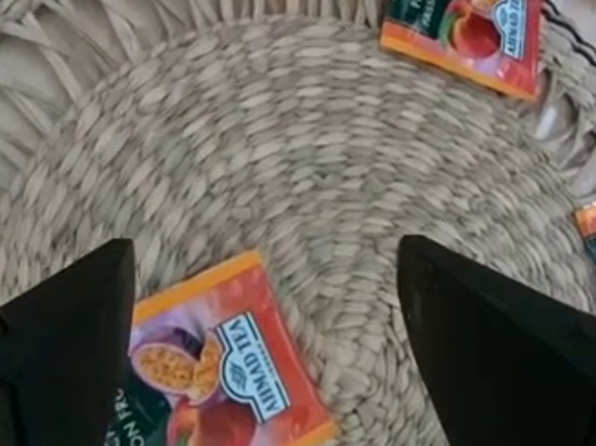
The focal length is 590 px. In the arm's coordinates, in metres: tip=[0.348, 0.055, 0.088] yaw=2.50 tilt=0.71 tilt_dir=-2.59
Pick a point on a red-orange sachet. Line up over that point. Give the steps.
Red-orange sachet: at (214, 375)
Spot straight below the gripper: (172, 301)
Gap right in the picture ≈ 0.013 m
Gap up in the picture ≈ -0.023 m
Picture right, in the arm's axes = (cos(yaw), sin(yaw)) = (cos(2.50), sin(2.50)) = (-0.801, 0.598)
Picture up, in the arm's axes = (-sin(yaw), cos(yaw)) = (-0.598, -0.801)
Move = gap right × picture right + gap up × picture up = 0.013 × (-0.801, 0.598) + (-0.023) × (-0.598, -0.801) = (0.003, 0.026) m
Goal = tip + move = (0.348, 0.055) + (0.003, 0.026) = (0.351, 0.081) m
Distance to move = √(0.003² + 0.026²) = 0.026 m
Lined up already (within 0.02 m)? 0.026 ≥ 0.02, so no
